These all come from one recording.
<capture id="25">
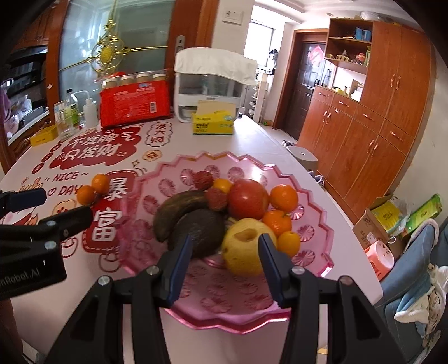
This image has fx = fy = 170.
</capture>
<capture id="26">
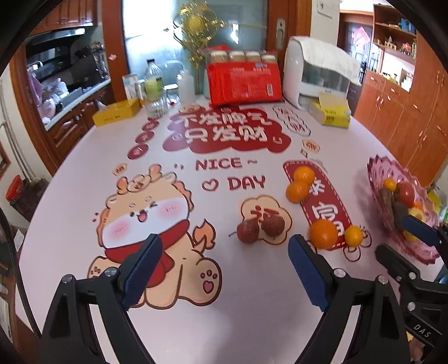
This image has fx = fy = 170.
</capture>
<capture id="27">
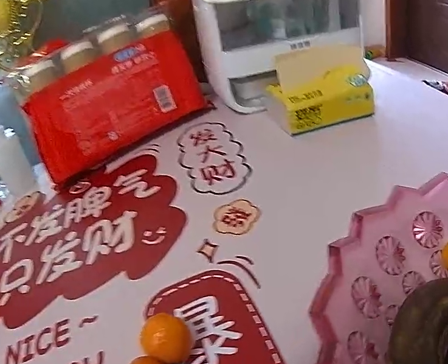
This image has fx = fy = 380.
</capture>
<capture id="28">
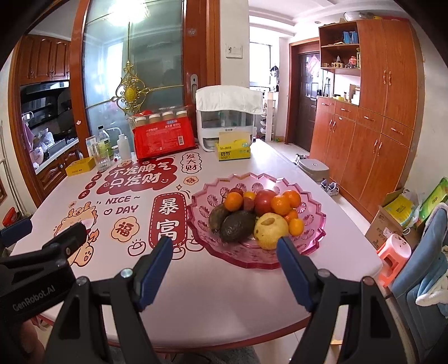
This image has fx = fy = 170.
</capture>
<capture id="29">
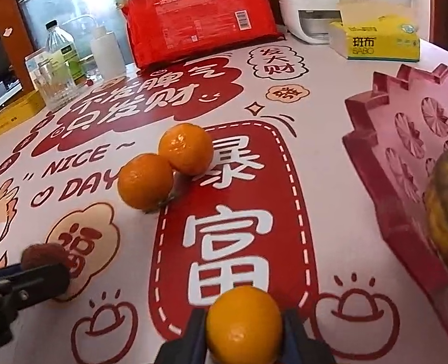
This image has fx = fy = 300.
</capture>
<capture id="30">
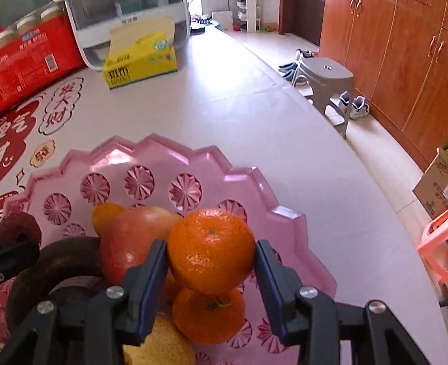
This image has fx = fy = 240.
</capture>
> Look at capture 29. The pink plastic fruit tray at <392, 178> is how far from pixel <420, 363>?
The distance is about 8.3 cm.
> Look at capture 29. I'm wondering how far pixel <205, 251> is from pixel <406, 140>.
It comes to 13.1 cm.
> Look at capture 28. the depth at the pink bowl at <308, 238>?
Its depth is about 28.1 cm.
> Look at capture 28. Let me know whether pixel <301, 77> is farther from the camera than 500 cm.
No
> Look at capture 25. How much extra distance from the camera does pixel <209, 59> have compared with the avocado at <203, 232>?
25.6 cm more distance.
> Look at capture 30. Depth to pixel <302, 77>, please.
Looks like 118.9 cm.
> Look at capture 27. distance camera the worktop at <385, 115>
Roughly 52.1 cm from the viewpoint.
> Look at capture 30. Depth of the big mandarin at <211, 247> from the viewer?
It's roughly 10.3 cm from the lens.
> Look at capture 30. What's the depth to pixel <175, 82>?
Depth: 38.7 cm.
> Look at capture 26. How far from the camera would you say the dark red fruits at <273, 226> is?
The depth is 22.0 cm.
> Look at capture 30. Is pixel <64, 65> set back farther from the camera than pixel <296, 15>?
No
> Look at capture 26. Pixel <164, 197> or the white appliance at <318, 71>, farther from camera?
I'd go with the white appliance at <318, 71>.
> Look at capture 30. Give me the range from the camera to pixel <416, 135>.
Around 116.2 cm.
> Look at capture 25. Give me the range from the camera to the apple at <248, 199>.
Its depth is about 23.4 cm.
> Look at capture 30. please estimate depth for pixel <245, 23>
Close to 261.5 cm.
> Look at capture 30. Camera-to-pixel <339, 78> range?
Estimated at 103.7 cm.
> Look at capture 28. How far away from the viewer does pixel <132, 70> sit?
It's 63.1 cm away.
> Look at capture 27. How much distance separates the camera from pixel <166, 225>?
Roughly 41.8 cm.
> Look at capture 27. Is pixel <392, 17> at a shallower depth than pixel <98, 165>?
No
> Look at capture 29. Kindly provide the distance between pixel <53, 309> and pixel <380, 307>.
About 19.0 cm, straight-line.
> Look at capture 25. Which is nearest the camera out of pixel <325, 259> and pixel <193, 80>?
Looks like pixel <325, 259>.
